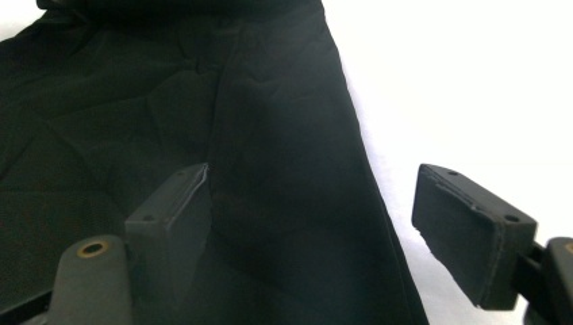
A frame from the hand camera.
The cloth located at (x=102, y=102) is how far from the camera? No need to be exact. -> 19 cm
how far is the cloth located at (x=102, y=102) from the spot at (x=79, y=95) in real life
No need to be exact. -> 2 cm
The spot at (x=379, y=145) vs the spot at (x=491, y=38), which is nearer the lens? -> The spot at (x=379, y=145)
Compute the norm of the vector from the spot at (x=473, y=23) to the spot at (x=504, y=241). No need to be exact. -> 20 cm
